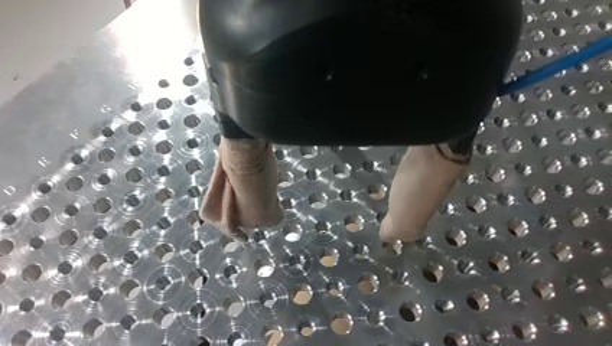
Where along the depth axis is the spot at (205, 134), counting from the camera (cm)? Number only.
22.5
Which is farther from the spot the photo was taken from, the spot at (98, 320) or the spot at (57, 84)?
spot at (57, 84)
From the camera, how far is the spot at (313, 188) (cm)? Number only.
20.8
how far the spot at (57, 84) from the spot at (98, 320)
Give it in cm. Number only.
13.8
